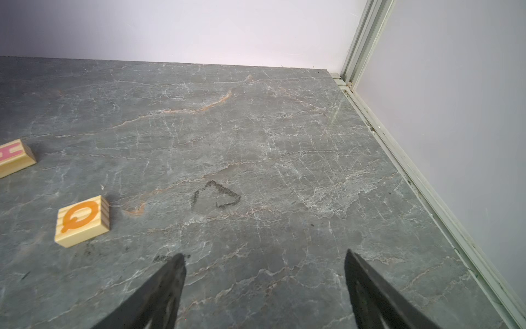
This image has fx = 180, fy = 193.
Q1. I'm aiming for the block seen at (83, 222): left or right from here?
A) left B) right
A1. A) left

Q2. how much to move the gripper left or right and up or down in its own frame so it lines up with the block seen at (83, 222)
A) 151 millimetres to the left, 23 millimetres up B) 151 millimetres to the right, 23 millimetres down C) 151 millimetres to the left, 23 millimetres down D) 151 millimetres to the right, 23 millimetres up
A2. C) 151 millimetres to the left, 23 millimetres down

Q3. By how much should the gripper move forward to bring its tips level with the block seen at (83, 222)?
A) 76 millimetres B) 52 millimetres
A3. B) 52 millimetres

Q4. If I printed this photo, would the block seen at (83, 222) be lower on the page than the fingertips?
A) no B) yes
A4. A) no

